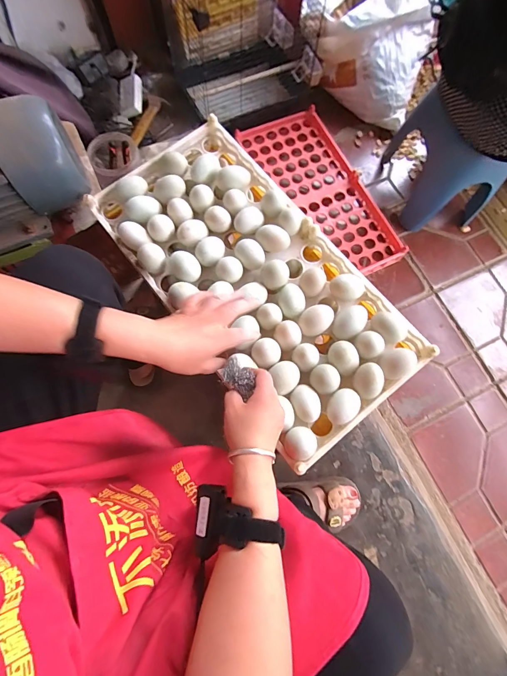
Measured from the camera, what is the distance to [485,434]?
89.3 centimetres

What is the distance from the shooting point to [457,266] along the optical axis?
40.92 inches

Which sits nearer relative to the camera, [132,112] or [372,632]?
[372,632]

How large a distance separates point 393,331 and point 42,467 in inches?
20.23

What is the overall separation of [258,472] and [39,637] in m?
0.202

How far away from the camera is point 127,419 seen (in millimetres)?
520

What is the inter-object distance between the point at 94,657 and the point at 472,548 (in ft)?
2.992

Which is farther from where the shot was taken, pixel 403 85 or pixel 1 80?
pixel 403 85

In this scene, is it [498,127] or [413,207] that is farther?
[413,207]

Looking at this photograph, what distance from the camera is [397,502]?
77.2cm

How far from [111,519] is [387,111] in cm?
137.5

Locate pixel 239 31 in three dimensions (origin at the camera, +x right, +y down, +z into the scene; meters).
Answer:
(-0.050, -1.066, 1.131)

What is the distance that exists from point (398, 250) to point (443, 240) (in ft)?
0.710

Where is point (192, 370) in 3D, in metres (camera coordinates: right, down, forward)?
(-0.075, 0.040, 0.397)

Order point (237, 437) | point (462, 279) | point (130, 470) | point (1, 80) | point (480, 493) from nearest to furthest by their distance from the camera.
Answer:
point (237, 437) → point (130, 470) → point (1, 80) → point (480, 493) → point (462, 279)

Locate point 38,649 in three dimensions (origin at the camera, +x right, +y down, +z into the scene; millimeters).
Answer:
(-134, 195, 203)

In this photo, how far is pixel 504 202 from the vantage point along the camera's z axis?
3.747 feet

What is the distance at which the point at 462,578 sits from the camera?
735 mm

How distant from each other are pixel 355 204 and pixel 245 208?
624 millimetres

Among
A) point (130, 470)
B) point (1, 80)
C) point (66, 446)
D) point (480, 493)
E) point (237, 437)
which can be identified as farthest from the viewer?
point (480, 493)

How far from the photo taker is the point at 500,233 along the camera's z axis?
1.093 meters

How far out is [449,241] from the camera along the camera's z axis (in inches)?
42.05

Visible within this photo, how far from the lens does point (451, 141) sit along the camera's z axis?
0.861 meters
